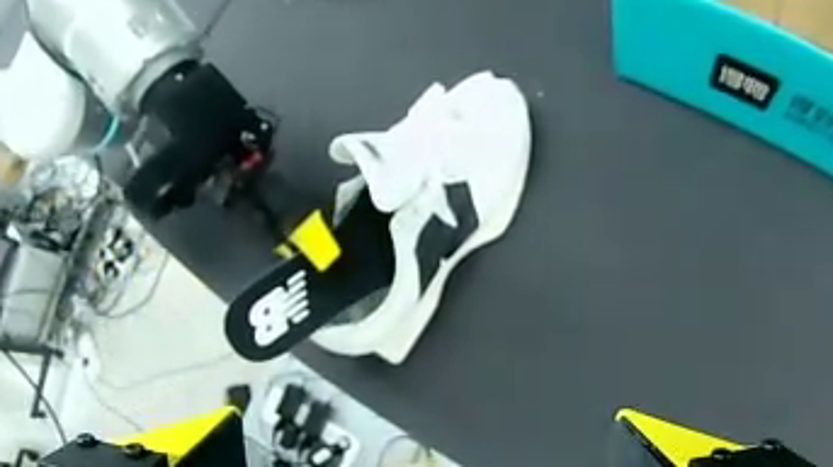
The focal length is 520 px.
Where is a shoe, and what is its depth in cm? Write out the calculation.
Pixel: (445, 173)
Endpoints: (410, 348), (437, 87)
Size in pixels = √((437 − 410)² + (348 − 87)²) = 262 px
True size ≈ 23.1 cm
Depth = focal length × true size / size in pixels = 520 × 23.1 / 262 = 45.8 cm
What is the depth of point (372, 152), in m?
0.359
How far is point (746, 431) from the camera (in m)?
0.364
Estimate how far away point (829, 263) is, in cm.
36.9
